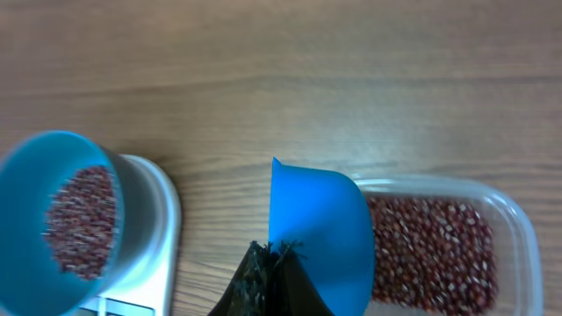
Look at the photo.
Prompt: I'm trying to aim at the scale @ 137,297 — tell me the sideways and up/down shift. Use cm. Round it. Tell me briefly.
Response: Move 15 centimetres to the left and 20 centimetres down.

Prompt: After going 30 centimetres forward, am I still short of the scale? (Y/N)
Response: N

Prompt: Please report the left/right offset of the bowl @ 520,277 from the gripper. Use cm. Round it. Tell me briefly.
Response: Looks like 16 centimetres to the right.

Prompt: What's the z-distance of the bowl @ 520,277 from the camera? Use cm. Round it. Tell me briefly.
Response: Depth: 19 centimetres.

Prompt: Along the tool's up/down axis, how far is the bowl @ 520,277 from the gripper's pointing line? Use cm. Round it. Tell me briefly.
Response: You need 8 centimetres down.

